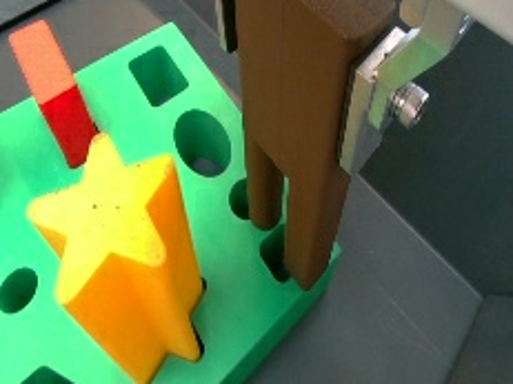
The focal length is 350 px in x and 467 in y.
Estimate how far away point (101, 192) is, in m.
0.13
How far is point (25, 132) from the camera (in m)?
0.26
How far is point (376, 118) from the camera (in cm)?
11.4
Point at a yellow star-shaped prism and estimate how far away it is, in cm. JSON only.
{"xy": [125, 247], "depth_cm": 12.1}
